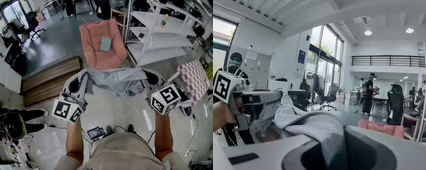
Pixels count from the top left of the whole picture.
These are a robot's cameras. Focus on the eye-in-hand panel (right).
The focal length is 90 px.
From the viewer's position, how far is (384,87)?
253.41 inches

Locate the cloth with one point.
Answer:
[321, 138]

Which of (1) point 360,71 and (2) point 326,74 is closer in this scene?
(2) point 326,74

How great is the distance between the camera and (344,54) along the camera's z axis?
20.709ft

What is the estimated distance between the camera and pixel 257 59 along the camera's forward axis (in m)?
1.96

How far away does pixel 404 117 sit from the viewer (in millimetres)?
990

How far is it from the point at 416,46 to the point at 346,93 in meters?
6.38

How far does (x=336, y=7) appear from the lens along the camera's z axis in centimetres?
135.7

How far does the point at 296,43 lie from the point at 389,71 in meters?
6.20

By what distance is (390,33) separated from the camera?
511.3 centimetres

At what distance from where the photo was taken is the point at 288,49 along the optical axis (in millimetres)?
3000

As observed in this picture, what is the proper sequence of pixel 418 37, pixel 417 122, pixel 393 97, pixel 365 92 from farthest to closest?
1. pixel 418 37
2. pixel 365 92
3. pixel 393 97
4. pixel 417 122

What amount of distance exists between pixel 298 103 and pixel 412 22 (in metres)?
8.87

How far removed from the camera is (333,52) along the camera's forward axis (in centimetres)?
574.3

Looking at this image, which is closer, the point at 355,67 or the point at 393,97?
the point at 393,97

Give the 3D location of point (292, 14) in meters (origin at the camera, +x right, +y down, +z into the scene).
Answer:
(-0.731, -1.706, 1.977)

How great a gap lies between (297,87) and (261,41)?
1908mm

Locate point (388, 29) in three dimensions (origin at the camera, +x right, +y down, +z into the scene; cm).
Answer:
(510.3, -436.1, 513.5)
